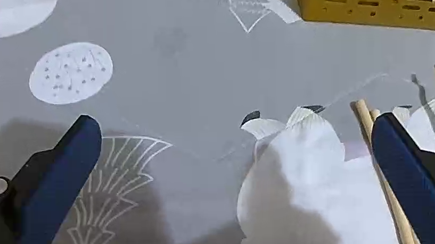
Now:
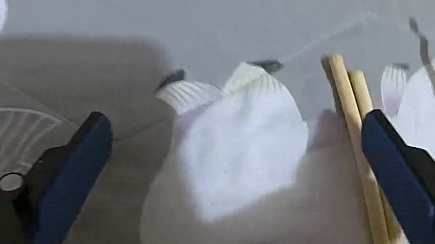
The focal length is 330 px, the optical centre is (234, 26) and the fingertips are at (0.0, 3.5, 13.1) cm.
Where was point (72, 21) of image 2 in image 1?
[172, 77]
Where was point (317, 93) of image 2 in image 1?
[349, 125]
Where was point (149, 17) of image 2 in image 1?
[231, 76]
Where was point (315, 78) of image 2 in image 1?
[347, 116]
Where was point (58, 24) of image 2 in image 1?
[160, 79]
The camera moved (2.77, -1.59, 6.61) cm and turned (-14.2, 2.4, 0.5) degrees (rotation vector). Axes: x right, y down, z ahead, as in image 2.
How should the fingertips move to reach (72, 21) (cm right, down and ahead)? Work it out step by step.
In image 1: (172, 77)
Lens distortion: too large to triangulate
Estimated depth ~ 14.4 cm
Right of the camera ~ -7.7 cm
Down from the camera ~ -0.2 cm
Offset = (right, down, depth) - fingertips = (-7.7, -0.2, 14.4) - (0.0, 3.5, 13.1) = (-7.7, -3.7, 1.3) cm
Between the fingers? no
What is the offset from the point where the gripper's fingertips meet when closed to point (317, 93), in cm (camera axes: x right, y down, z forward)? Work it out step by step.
In image 1: (349, 125)
Lens distortion: too large to triangulate
Estimated depth ~ 13.4 cm
Right of the camera ~ 3.5 cm
Down from the camera ~ 2.8 cm
Offset = (right, down, depth) - fingertips = (3.5, 2.8, 13.4) - (0.0, 3.5, 13.1) = (3.5, -0.7, 0.3) cm
Between the fingers? maybe
